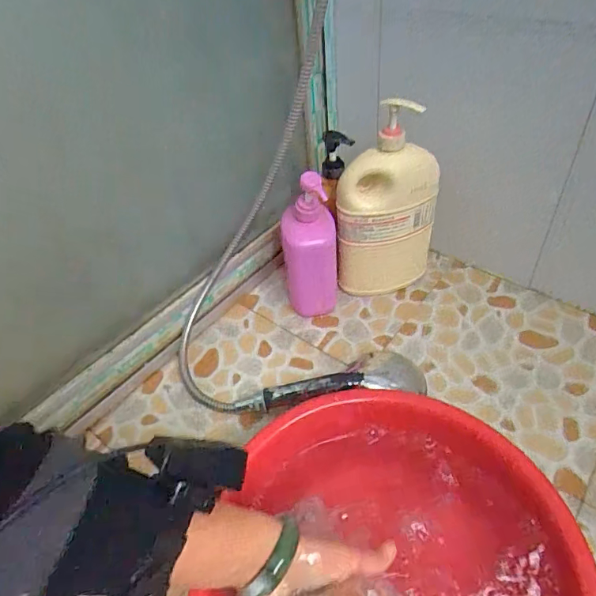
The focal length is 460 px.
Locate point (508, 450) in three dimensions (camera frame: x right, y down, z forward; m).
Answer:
(0.219, 0.159, 0.480)

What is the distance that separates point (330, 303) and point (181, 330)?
0.252m

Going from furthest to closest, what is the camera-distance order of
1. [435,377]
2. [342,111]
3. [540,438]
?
[342,111], [435,377], [540,438]

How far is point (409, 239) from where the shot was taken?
74.7 centimetres

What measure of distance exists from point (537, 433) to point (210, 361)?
1.614 feet

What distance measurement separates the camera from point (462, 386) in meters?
0.676

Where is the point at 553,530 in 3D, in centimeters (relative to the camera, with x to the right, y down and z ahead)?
(24.2, 22.0, 43.5)

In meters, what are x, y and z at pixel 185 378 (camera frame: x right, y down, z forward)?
(-0.180, 0.128, 0.737)

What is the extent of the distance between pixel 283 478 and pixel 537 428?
1.138ft

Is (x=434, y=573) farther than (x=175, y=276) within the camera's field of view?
No

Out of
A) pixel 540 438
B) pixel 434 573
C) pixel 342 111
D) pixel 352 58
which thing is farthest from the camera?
pixel 342 111

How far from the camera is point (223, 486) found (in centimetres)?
34.2

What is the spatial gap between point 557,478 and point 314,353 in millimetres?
365

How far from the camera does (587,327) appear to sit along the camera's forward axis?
738mm

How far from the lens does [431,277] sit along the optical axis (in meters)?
0.838

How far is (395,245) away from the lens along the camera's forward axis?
2.462 feet

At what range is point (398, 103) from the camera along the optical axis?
0.600m

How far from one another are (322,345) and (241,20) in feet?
1.767

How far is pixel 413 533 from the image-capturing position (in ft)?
1.464

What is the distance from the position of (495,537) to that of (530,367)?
306 millimetres

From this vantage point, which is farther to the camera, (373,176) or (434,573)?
(373,176)

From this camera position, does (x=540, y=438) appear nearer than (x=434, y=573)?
No

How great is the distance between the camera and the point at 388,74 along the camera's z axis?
3.064 ft
